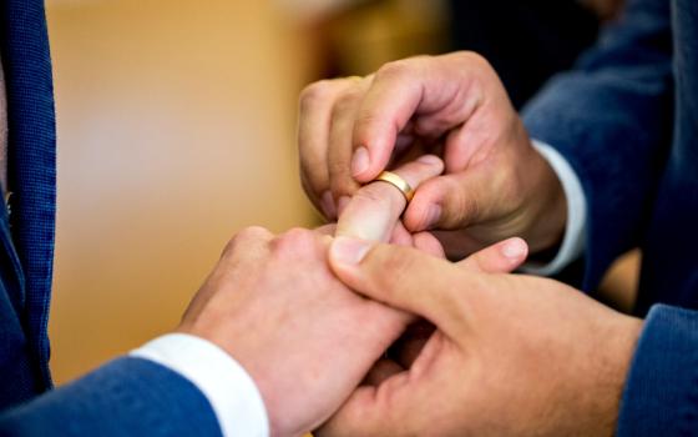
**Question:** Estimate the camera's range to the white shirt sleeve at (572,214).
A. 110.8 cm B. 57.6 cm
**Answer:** B. 57.6 cm

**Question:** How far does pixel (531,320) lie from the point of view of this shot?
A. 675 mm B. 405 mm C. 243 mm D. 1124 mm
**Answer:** B. 405 mm

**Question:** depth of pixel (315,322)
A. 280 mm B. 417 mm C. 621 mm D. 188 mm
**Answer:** B. 417 mm

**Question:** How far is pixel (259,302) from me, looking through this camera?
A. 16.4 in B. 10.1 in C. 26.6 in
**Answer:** A. 16.4 in

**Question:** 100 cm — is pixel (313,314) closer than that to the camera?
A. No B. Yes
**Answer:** B. Yes

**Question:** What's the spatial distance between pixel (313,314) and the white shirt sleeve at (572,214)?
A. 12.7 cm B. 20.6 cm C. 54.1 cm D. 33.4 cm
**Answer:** B. 20.6 cm

